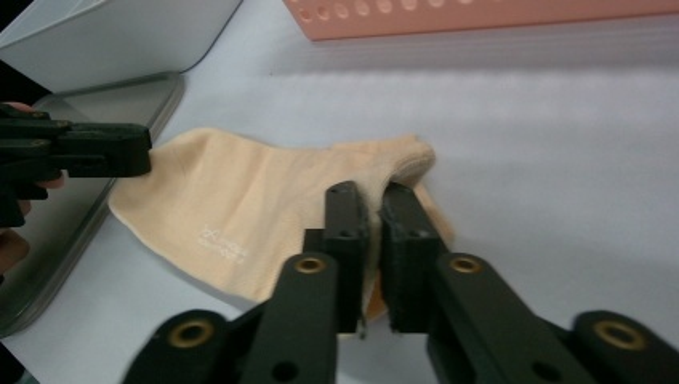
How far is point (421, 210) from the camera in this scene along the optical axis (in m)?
0.087

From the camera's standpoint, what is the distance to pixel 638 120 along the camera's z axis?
0.123 meters

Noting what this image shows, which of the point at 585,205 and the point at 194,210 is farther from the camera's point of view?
the point at 194,210

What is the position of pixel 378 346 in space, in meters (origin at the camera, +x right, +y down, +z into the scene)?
(0.014, 0.054, 0.121)

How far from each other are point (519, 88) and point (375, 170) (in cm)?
8.5

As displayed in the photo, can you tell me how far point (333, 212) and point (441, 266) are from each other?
3.0 centimetres

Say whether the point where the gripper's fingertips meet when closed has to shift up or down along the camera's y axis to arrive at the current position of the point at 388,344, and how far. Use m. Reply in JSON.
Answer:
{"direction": "down", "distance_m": 0.047}

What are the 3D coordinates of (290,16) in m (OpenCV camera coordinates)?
(-0.040, -0.145, 0.287)

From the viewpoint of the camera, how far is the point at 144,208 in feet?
0.672

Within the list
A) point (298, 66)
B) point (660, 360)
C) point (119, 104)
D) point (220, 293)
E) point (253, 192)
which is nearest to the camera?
point (660, 360)

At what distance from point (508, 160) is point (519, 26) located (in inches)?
3.15

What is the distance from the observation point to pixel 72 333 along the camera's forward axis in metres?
0.198

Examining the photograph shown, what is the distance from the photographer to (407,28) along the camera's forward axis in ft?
0.655

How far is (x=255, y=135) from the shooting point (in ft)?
0.726

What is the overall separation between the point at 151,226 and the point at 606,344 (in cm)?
21.0

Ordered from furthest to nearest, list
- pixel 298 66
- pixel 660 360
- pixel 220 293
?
pixel 298 66
pixel 220 293
pixel 660 360

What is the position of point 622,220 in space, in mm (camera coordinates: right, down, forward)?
(90, 9, 110)

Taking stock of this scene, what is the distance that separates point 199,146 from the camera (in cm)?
21.0

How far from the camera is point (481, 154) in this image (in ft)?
0.472

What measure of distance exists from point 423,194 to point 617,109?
0.078 m

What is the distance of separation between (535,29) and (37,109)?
55.7 cm

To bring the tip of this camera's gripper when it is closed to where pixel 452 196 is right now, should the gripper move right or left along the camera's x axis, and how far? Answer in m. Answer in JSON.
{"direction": "right", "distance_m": 0.037}

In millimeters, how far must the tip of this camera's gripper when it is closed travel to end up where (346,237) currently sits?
36

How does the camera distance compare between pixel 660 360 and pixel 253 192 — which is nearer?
pixel 660 360

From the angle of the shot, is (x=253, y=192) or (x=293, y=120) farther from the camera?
(x=293, y=120)

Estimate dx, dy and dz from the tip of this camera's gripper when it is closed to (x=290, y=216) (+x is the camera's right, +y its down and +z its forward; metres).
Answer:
(-0.030, 0.004, 0.041)

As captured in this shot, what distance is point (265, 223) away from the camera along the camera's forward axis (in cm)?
17.3
